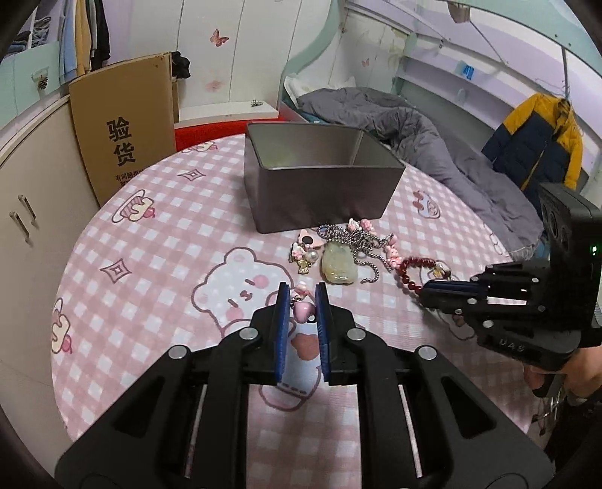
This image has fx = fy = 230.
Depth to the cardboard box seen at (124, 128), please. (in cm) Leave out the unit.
65.3
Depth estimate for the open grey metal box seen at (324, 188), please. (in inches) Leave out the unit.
7.5
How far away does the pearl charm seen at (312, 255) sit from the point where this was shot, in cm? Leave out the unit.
19.3
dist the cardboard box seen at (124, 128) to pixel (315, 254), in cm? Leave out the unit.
95.7
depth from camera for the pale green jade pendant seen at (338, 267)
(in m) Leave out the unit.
0.185
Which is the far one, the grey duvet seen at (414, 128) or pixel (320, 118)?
pixel (320, 118)
